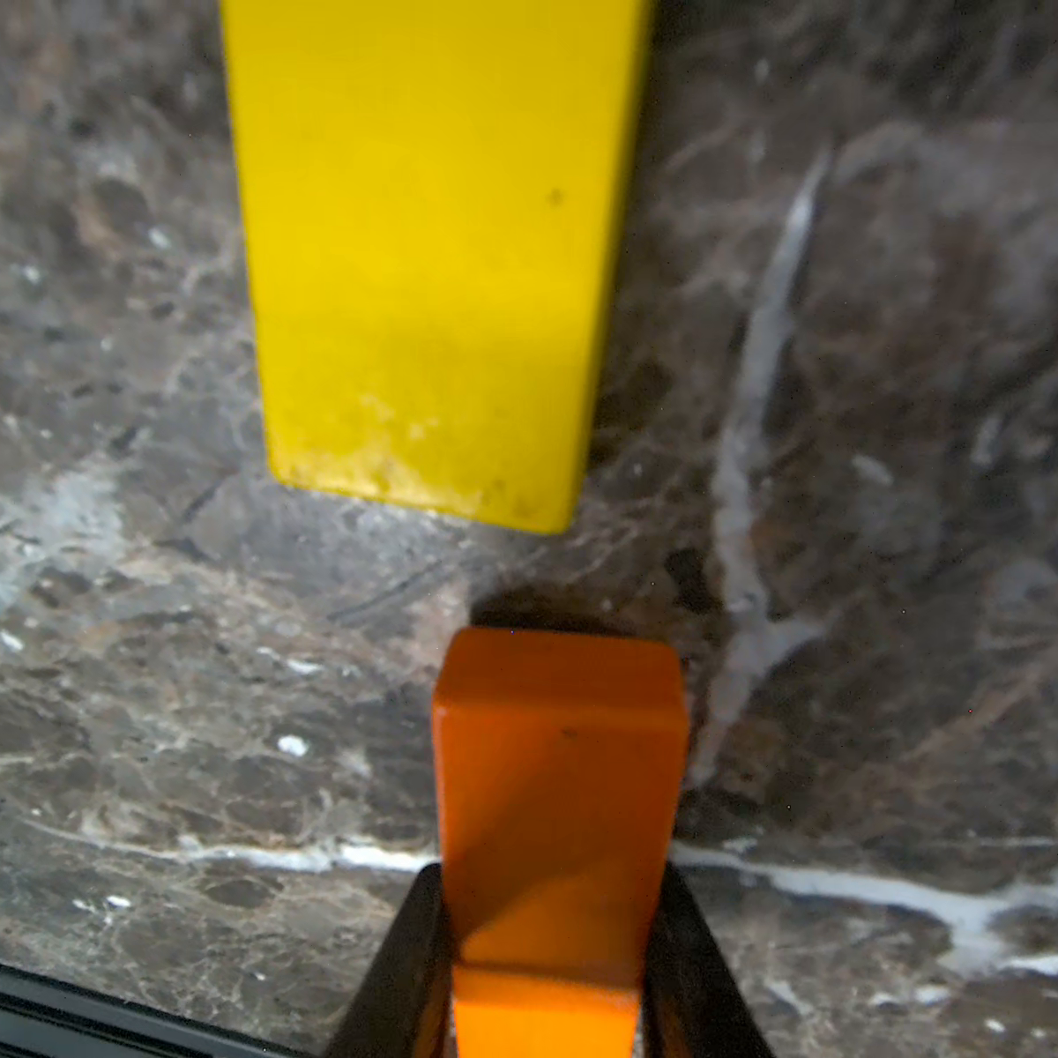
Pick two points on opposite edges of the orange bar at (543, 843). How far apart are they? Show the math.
Actual size ≈ 2.8 cm
Endpoints: (442, 843), (668, 843)
Size in the image = 668 - 442 = 226 px
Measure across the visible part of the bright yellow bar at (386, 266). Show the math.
Actual size ≈ 3.0 cm
Endpoints: (249, 266), (612, 266)
Size in the image = 612 - 249 = 363 px
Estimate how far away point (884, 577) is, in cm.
6.7
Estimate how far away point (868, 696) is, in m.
0.075
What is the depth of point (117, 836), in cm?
11.5
